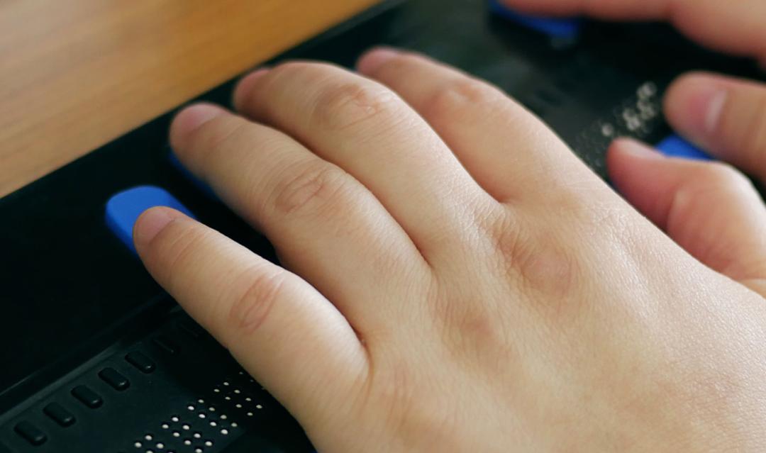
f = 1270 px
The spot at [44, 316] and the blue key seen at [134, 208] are 3 centimeters apart.
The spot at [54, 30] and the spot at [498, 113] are 12 centimeters apart.
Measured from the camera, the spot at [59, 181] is 30 centimeters away.
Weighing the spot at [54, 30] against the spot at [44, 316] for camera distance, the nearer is the spot at [44, 316].
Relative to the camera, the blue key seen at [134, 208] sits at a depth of 29 centimeters.
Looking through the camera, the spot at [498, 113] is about 31 centimeters away.
